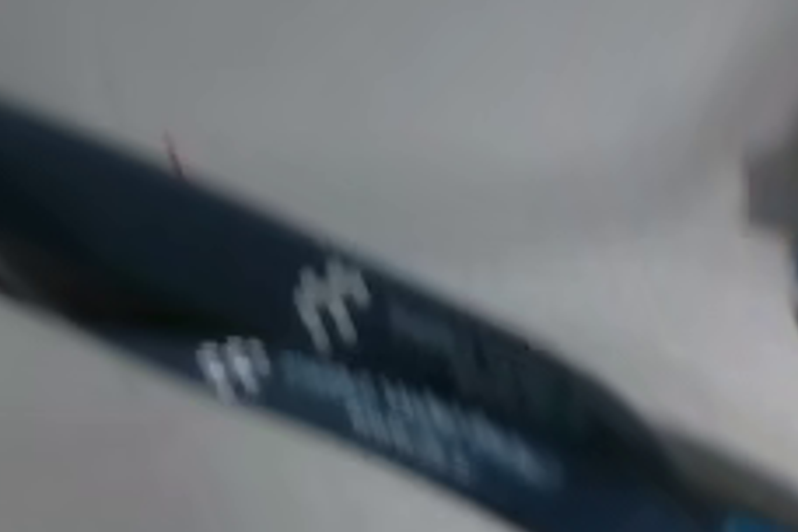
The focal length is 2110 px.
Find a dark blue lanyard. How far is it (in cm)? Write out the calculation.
Location: (180, 274)
Endpoints: (256, 408), (330, 246)
Size in pixels = √((330 - 256)² + (408 - 246)²) = 178 px
True size ≈ 3.2 cm
Distance = focal length · true size / size in pixels = 2110 · 3.2 / 178 = 37.9 cm
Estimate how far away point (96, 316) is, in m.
0.370
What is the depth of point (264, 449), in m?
0.388
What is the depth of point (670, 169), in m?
0.369
